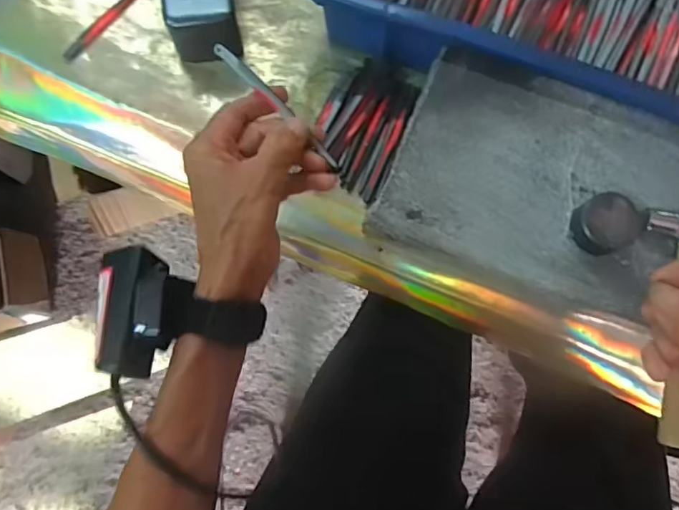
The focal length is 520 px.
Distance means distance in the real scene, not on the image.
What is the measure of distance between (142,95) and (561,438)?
1.536 feet

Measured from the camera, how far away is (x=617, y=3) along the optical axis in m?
0.41

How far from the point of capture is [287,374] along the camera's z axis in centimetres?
90.0

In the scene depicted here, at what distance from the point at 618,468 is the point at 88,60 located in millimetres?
564

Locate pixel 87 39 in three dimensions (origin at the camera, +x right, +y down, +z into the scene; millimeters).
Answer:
(-206, -176, 433)

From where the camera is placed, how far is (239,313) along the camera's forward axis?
0.28 m

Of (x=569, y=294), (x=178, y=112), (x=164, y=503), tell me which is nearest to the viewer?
(x=164, y=503)

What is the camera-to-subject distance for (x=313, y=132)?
326 mm

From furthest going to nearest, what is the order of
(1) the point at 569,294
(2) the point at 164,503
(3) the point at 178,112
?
(3) the point at 178,112, (1) the point at 569,294, (2) the point at 164,503

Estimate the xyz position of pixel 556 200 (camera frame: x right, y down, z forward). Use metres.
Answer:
(0.150, -0.037, 0.356)

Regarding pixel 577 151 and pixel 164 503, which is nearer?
pixel 164 503

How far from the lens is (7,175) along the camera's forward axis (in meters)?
0.89

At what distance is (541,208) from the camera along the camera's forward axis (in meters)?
0.35

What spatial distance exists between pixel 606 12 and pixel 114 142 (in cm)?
41.0

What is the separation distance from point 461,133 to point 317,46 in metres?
0.15

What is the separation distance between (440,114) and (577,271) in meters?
0.14

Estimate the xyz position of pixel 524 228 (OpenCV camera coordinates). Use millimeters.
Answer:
(127, -18, 351)

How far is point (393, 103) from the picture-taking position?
16.76 inches

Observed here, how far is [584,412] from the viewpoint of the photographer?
0.46m

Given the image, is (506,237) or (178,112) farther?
(178,112)

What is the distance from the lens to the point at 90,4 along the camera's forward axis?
0.43 metres

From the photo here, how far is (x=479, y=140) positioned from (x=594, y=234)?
10.1 centimetres
